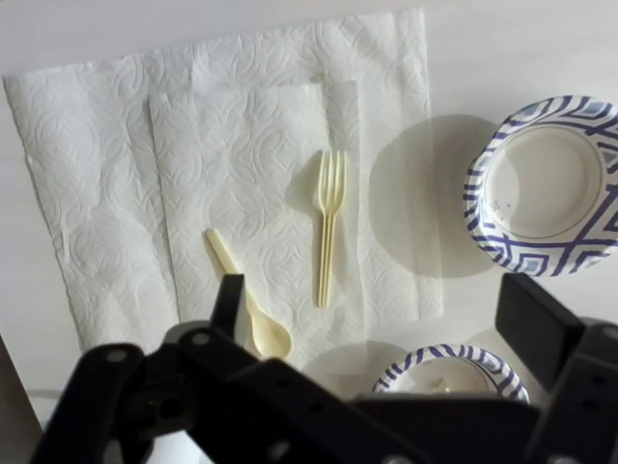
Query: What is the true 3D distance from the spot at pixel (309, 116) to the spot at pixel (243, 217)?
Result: 10.7 cm
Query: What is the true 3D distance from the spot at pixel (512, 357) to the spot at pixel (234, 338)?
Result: 42.4 cm
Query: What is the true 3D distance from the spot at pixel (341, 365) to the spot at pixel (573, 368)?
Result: 39.0 cm
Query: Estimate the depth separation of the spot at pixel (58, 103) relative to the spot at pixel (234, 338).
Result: 27.3 cm
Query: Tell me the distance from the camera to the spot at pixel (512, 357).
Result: 47.6 cm
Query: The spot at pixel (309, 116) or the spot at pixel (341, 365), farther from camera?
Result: the spot at pixel (341, 365)
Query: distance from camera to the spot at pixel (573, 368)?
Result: 9.7 cm
